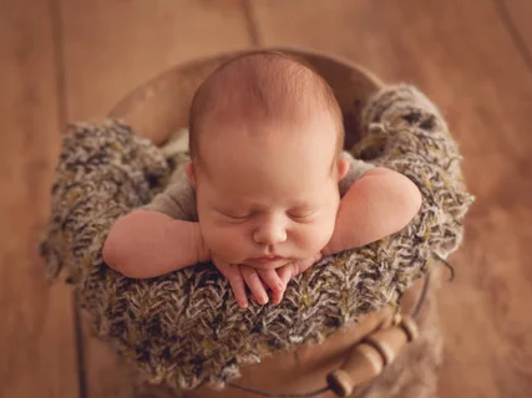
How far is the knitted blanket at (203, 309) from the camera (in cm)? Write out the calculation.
Opposite edges: (39, 250), (472, 196)
True size ≈ 38.9 cm
Size in pixels = sqrt((472 - 39)^2 + (250 - 196)^2) = 436 px
Focal length ≈ 760 px
Depth = focal length * true size / size in pixels = 760 * 38.9 / 436 = 67.8 cm
